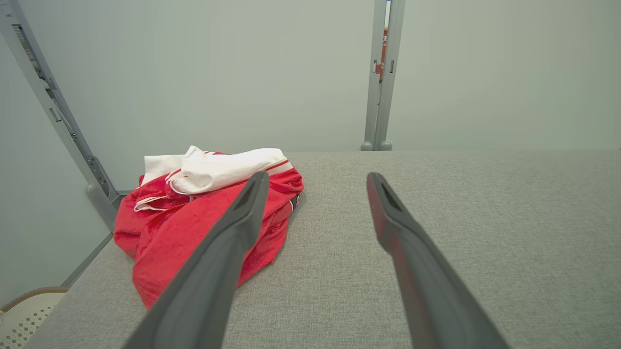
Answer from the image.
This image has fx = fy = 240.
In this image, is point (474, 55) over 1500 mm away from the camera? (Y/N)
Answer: N.
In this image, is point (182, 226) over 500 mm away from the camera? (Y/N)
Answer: N.
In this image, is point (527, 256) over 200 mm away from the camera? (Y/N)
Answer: Y.
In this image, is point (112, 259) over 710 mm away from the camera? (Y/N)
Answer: N.
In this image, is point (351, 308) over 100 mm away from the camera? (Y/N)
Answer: Y.
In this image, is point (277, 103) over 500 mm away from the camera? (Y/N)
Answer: Y.
